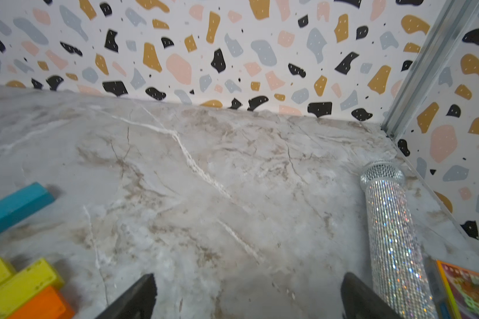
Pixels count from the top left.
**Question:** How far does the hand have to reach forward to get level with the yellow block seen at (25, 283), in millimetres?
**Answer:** Looks like 39 mm.

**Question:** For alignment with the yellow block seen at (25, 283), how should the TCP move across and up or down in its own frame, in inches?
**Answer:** The gripper should go 7.1 in to the left and 2.2 in down.

